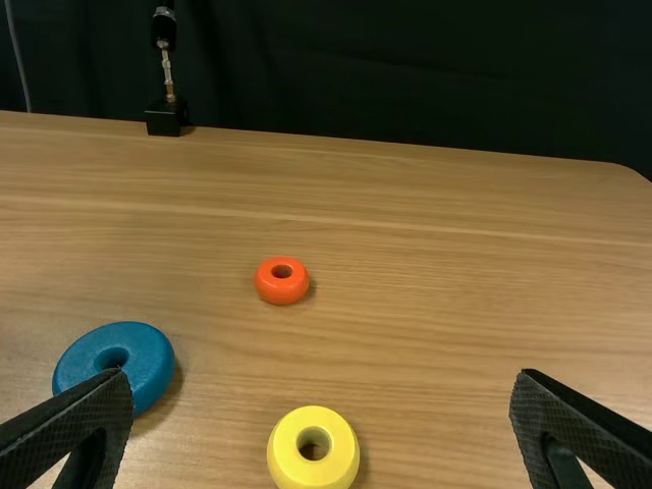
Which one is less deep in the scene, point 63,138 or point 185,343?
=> point 185,343
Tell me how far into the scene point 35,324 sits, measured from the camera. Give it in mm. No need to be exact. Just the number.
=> 281
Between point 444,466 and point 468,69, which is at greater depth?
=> point 468,69
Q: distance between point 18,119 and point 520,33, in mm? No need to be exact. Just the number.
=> 761
